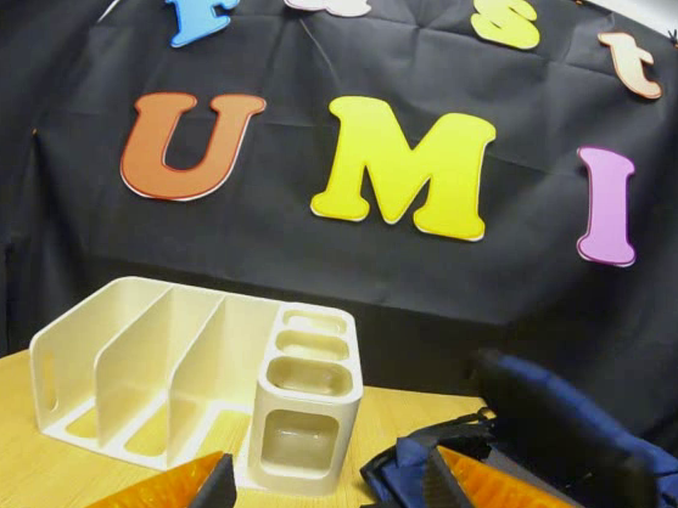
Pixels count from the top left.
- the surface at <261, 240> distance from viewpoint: 73 cm
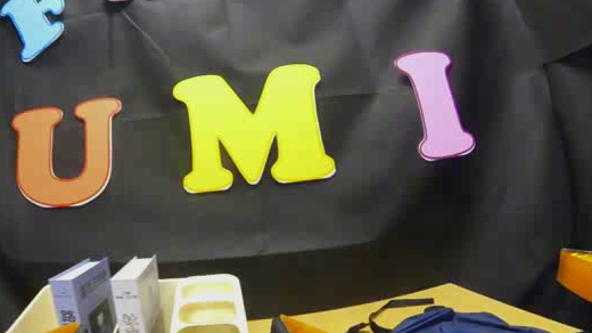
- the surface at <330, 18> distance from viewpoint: 85 cm
